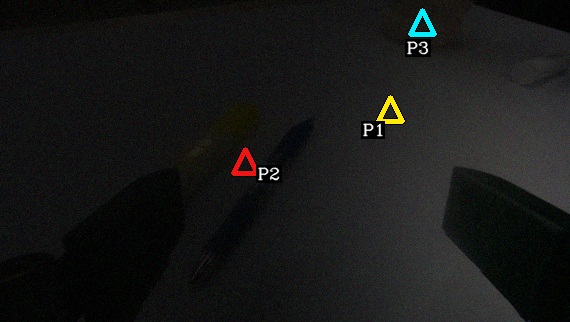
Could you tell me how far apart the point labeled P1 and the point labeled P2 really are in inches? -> ~5.7 inches
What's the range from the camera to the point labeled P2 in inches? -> I'd say 7.9 inches.
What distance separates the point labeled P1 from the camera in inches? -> Estimated at 10.3 inches.
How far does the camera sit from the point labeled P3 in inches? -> It's roughly 13.7 inches from the lens.
